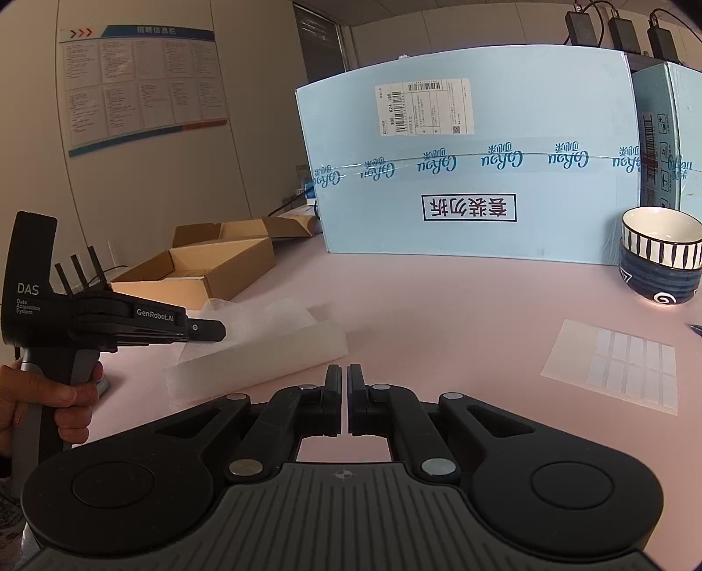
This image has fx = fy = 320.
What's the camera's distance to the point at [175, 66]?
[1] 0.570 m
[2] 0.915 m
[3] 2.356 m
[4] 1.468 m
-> [4]
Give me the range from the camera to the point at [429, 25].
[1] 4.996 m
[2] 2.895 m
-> [2]
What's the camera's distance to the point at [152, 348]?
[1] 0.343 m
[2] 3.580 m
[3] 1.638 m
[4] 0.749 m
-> [1]
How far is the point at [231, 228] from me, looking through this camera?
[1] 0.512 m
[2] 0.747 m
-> [2]
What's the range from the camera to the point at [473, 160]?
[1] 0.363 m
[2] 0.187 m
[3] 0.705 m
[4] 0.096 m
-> [1]
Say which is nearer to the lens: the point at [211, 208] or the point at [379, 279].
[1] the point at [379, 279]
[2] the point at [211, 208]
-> [1]
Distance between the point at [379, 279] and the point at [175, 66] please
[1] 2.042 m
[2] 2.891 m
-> [1]
